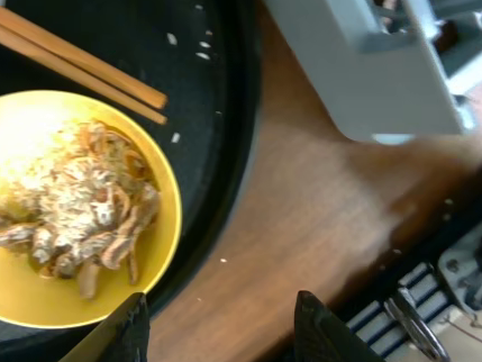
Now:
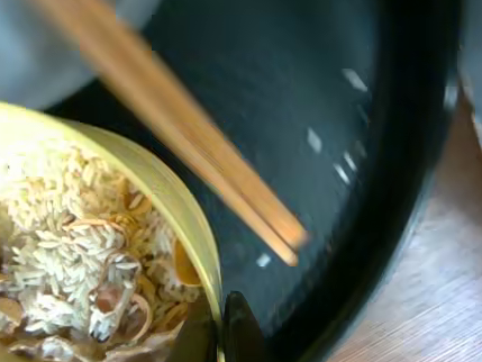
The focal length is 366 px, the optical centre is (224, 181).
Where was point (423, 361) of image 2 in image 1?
[306, 249]
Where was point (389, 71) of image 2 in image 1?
[219, 36]
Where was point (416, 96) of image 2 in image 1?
[237, 50]
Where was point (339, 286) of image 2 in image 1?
[219, 194]
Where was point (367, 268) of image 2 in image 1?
[232, 176]
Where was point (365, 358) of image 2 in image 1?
[260, 251]
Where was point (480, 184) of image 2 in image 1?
[314, 109]
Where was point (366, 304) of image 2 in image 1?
[236, 201]
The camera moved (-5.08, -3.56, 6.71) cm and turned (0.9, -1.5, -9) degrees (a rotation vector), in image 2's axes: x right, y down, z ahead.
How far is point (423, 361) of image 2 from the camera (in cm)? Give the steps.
Match in image 1: (306, 249)
Lens distortion: small
Without the rotation = (306, 249) rotated by (-0.9, 1.5, 9) degrees = (304, 268)
Disparity in x = 304 − 423 = -119 px
Pixels from centre = 304 − 224 = 80 px
Depth = (focal length × move right − pixels from centre × move ahead) ÷ disparity = (366 × (-5.08) − 80 × 6.71) ÷ (-119) = (-1859.28 − 536.8) ÷ (-119) = -2396.08 ÷ (-119) = 20.1 cm
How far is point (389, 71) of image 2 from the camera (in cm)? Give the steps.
Match in image 1: (219, 36)
Lens distortion: small
Without the rotation = (219, 36) rotated by (-0.9, 1.5, 9) degrees = (251, 44)
Disparity in x = 251 − 389 = -138 px
Pixels from centre = 251 − 224 = 27 px
Depth = (focal length × move right − pixels from centre × move ahead) ÷ disparity = (366 × (-5.08) − 27 × 6.71) ÷ (-138) = (-1859.28 − 181.17) ÷ (-138) = -2040.45 ÷ (-138) = 14.8 cm
